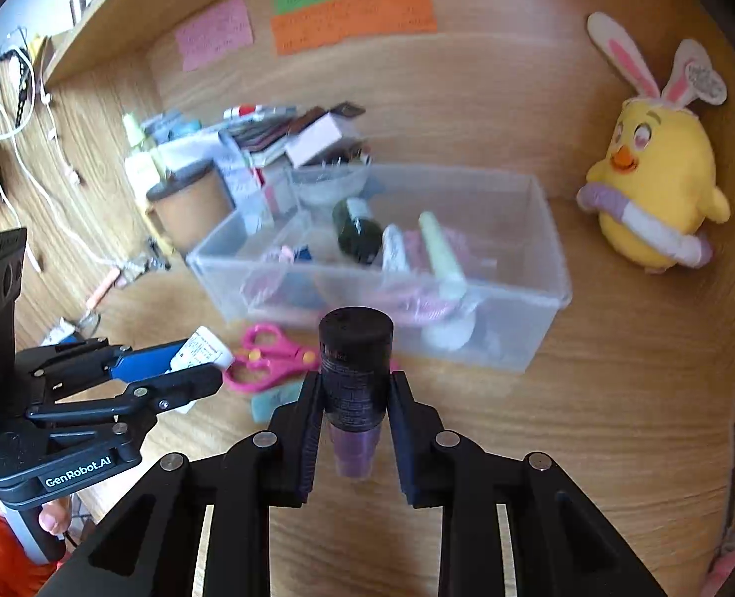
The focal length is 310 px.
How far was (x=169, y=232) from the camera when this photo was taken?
0.297 meters

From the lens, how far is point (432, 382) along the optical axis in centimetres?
19.3

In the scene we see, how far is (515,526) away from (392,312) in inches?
5.50

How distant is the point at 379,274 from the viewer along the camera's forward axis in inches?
6.35

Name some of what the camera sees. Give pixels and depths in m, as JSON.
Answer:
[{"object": "scissors", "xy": [268, 358], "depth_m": 0.216}, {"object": "dark tube", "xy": [355, 368], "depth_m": 0.102}]

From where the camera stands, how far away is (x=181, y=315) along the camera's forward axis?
28.1 centimetres

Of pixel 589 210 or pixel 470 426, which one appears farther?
pixel 589 210

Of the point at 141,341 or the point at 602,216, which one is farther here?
the point at 141,341

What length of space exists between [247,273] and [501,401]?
0.187 meters

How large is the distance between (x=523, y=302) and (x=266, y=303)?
6.87 inches

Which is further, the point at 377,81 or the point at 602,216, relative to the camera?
the point at 377,81

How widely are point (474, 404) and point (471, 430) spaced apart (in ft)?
0.060

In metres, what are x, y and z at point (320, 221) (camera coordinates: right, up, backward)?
(-0.055, 0.091, -0.348)

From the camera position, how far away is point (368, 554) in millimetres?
119

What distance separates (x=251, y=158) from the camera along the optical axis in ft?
1.027

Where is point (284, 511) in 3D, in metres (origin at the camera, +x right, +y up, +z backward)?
(-0.046, -0.123, -0.141)

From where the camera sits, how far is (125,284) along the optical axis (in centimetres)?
34.9

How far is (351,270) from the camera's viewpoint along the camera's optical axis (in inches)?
6.60
